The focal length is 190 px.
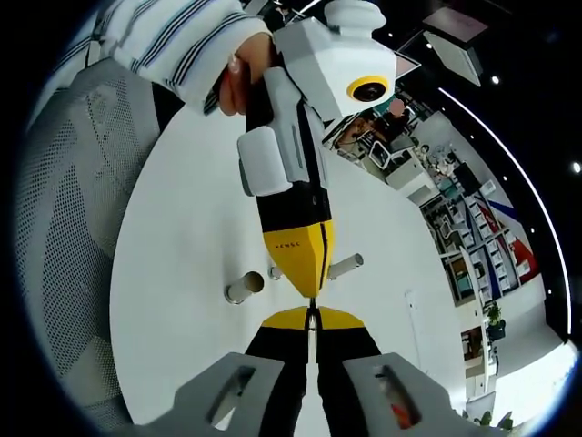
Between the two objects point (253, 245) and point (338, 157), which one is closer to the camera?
point (253, 245)

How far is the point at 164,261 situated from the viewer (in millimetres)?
169

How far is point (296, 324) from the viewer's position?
3.36 inches

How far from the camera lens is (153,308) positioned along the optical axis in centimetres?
13.7

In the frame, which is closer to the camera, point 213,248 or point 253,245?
point 213,248

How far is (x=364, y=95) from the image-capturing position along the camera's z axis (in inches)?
3.90

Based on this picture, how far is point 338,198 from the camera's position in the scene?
0.446 metres

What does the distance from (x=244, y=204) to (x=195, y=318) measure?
17.3 centimetres

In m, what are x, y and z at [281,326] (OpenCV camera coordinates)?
(-0.011, 0.050, 0.084)

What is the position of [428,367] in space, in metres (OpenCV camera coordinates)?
(0.354, 0.406, 0.343)

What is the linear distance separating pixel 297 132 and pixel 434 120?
20.538ft

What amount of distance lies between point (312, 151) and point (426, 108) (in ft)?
20.833

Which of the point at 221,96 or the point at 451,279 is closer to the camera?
the point at 221,96

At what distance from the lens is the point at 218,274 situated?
204 mm

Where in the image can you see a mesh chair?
(64, 228)

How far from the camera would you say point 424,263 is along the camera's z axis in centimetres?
61.8

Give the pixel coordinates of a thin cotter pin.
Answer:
(312, 316)

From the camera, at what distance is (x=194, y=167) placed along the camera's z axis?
0.822ft

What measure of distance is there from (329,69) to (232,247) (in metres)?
0.217
